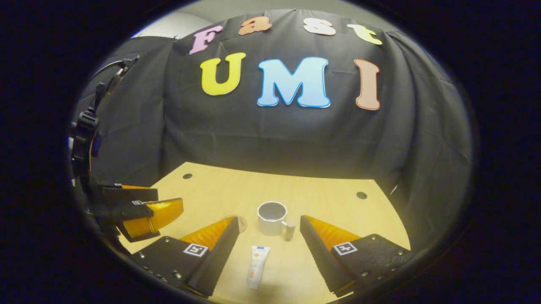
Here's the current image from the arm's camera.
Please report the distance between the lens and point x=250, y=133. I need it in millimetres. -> 626 millimetres
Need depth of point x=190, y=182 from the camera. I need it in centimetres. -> 51.1 centimetres
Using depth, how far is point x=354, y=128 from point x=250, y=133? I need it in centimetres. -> 48.5 centimetres
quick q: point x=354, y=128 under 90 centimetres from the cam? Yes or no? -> yes
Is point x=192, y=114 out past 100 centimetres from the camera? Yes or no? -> no
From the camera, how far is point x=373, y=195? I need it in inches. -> 16.4 inches
